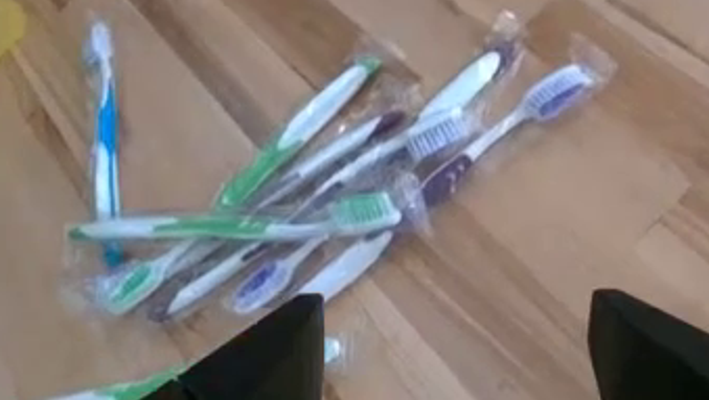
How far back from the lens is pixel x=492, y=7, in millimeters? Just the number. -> 349
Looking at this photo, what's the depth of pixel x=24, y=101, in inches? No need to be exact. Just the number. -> 18
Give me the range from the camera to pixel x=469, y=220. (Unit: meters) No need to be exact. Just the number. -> 0.30
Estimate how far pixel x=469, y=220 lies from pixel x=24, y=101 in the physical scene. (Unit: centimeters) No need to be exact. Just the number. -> 33
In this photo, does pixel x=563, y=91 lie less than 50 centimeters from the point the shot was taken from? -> yes
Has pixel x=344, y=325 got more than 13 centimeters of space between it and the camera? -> yes
